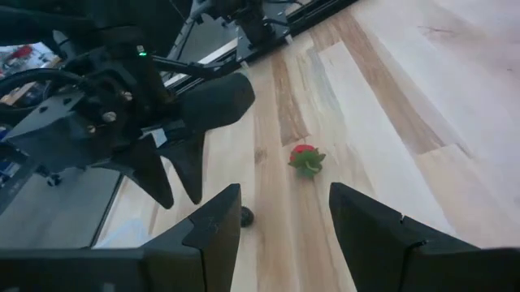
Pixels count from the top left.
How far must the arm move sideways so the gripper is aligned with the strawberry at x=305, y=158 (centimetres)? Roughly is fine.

4 right

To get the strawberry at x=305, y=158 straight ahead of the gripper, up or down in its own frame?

down

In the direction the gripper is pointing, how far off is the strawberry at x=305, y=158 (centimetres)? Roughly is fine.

17

